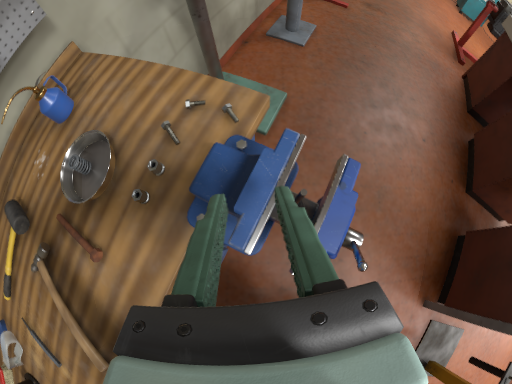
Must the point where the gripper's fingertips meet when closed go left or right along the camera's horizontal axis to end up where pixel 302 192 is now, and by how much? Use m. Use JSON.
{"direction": "right", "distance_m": 0.044}

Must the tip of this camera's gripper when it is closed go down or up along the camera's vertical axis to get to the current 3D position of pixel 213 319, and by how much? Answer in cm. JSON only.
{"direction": "down", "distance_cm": 3.0}

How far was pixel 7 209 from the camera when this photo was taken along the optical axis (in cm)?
31.0

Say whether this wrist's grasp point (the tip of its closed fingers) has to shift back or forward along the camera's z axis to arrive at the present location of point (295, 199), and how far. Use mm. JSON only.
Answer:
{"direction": "forward", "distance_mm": 49}

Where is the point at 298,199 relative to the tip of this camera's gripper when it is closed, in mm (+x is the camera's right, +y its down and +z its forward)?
(44, 1, 39)

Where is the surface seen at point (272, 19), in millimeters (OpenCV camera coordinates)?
(150, -1564, 1580)

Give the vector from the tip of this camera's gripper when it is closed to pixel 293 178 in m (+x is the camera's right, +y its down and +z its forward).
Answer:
(0.063, -0.027, 0.175)

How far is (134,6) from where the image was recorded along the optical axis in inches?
21.80

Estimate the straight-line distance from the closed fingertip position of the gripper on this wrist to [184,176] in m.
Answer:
0.231

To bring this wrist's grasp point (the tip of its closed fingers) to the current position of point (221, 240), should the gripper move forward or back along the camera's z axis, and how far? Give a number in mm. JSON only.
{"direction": "back", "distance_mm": 42}

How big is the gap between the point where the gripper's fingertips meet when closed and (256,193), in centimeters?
5.9

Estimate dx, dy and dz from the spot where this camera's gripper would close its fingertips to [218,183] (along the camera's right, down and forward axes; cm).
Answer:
(-4.4, -1.7, 11.5)

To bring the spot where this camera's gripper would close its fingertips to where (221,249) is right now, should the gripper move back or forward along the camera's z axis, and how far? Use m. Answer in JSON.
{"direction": "back", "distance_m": 0.046}

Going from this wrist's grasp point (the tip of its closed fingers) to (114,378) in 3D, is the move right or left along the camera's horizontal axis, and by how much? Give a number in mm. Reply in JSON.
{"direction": "left", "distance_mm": 32}

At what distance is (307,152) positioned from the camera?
1.294 meters

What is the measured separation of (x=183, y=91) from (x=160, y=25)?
0.707 metres

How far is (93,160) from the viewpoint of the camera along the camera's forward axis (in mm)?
368

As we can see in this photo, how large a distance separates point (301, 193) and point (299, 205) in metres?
0.094

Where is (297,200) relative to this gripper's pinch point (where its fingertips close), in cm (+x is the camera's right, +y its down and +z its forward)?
(4.4, 0.2, 4.4)
